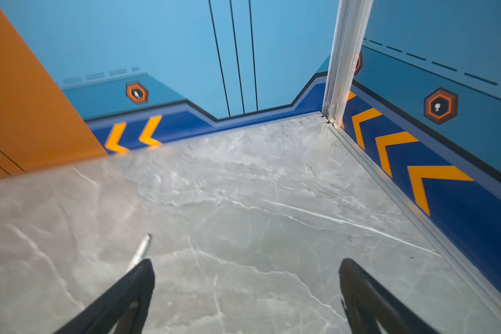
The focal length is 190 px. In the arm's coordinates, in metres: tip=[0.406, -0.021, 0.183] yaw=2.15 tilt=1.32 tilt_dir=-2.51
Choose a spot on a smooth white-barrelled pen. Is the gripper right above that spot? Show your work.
Smooth white-barrelled pen: pixel (145, 243)
Where the gripper would land: (272, 333)
Error right in the picture ≈ -0.179 m
Error up in the picture ≈ 0.097 m
Picture right, in the arm's axes = (cos(yaw), sin(yaw)) = (cos(2.15), sin(2.15)) = (-0.547, 0.837)
Picture up, in the arm's axes = (-sin(yaw), cos(yaw)) = (-0.837, -0.547)
Move = error right × picture right + error up × picture up = -0.179 × (-0.547, 0.837) + 0.097 × (-0.837, -0.547) = (0.017, -0.203) m
Goal = tip + move = (0.406, -0.021) + (0.017, -0.203) = (0.423, -0.224) m
Length of the move = √(0.017² + (-0.203)²) = 0.204 m
Lined up (within 0.02 m)? 0.204 ≥ 0.02, so no
